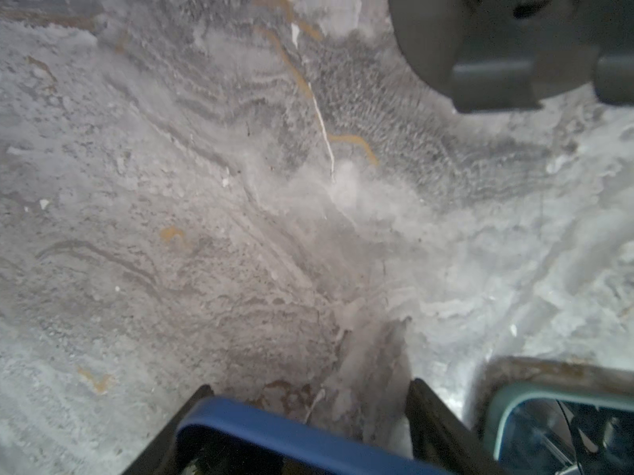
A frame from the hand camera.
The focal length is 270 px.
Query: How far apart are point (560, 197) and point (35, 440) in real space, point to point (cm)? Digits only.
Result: 21.6
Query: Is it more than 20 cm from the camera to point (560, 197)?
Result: no
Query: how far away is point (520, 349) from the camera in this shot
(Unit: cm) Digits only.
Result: 9.5
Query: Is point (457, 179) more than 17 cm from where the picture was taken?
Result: no
